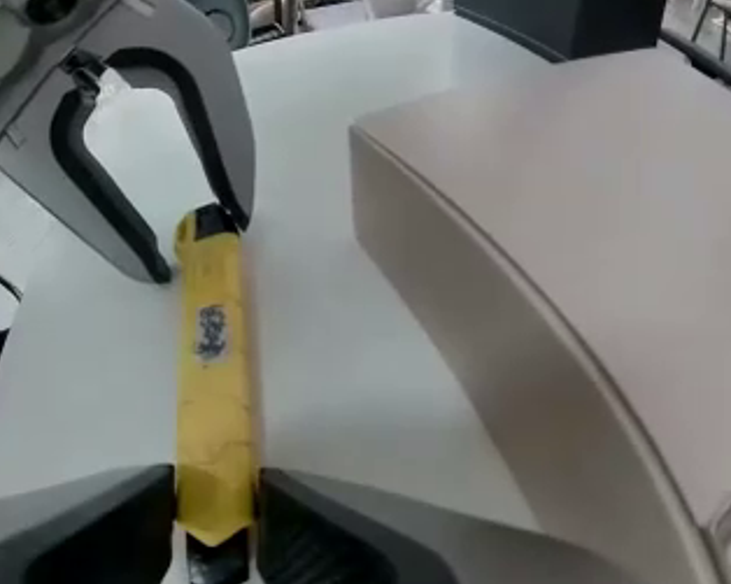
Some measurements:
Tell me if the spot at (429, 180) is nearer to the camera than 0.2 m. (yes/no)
Yes

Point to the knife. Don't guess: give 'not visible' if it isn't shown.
(215, 389)

